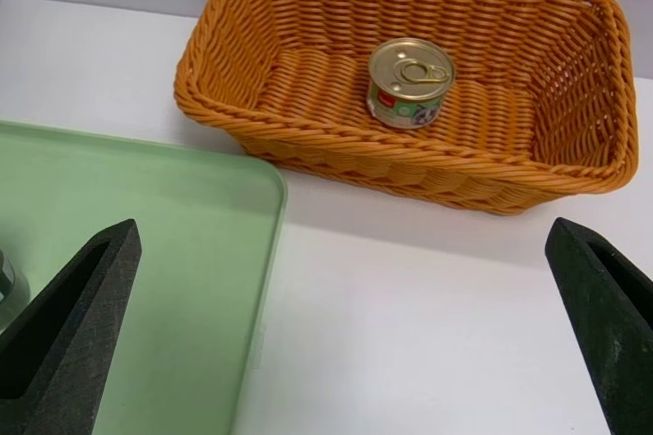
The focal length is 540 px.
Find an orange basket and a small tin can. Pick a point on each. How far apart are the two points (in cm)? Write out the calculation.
Orange basket: at (612, 133), depth ≈ 34.0 cm
Small tin can: at (410, 82), depth ≈ 40.6 cm
Gap in the image plane ≈ 12.7 cm
Depth gap = 40.6 − 34.0 = 6.6 cm
Total distance = √(gap in the image plane² + depth gap²) = √(12.7² + 6.6²) = 14.3 cm
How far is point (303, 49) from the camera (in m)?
0.472
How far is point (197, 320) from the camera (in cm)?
35.7
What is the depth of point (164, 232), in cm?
39.0
